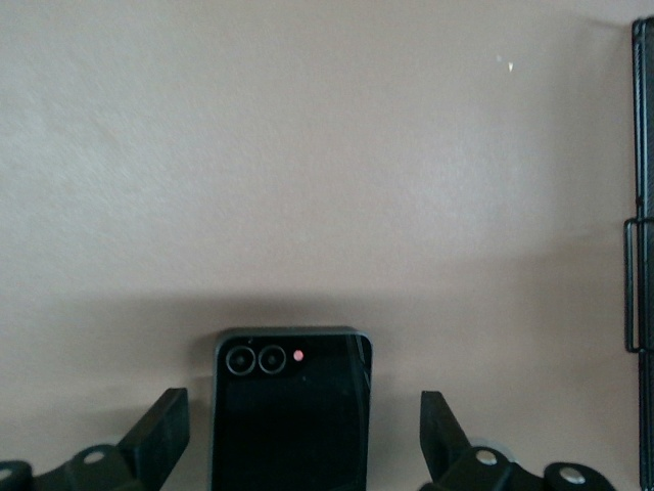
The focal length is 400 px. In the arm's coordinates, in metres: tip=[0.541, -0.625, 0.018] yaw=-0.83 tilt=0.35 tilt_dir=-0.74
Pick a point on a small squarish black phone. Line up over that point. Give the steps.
Small squarish black phone: pixel (290, 408)
Where the gripper would land: (305, 399)
Gap right in the image: about -0.006 m
Gap up in the image: about -0.002 m
Image right, in the arm's axes = (cos(yaw), sin(yaw)) = (cos(-0.83), sin(-0.83)) = (0.675, -0.738)
Image up, in the arm's axes = (-sin(yaw), cos(yaw)) = (0.738, 0.675)
Move = gap right * image right + gap up * image up = -0.006 * (0.675, -0.738) + (-0.002) * (0.738, 0.675) = (-0.006, 0.003) m
New position = tip + move = (0.541, -0.625) + (-0.006, 0.003) = (0.535, -0.622) m
Length of the move = sqrt((-0.006)^2 + 0.003^2) = 0.007 m
Already lined up (within 0.02 m)? 0.007 < 0.02, so yes
